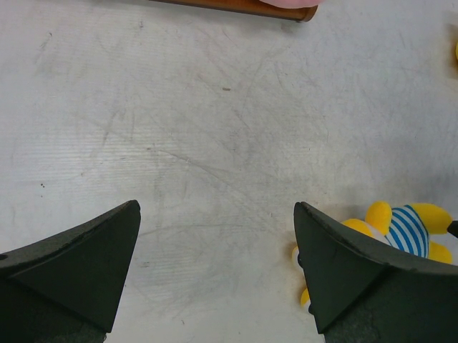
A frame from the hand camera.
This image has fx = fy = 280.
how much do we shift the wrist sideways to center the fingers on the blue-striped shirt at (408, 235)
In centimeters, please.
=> right: 22.4 cm
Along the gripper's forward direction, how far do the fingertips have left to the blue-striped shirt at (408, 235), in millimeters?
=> ~79 mm
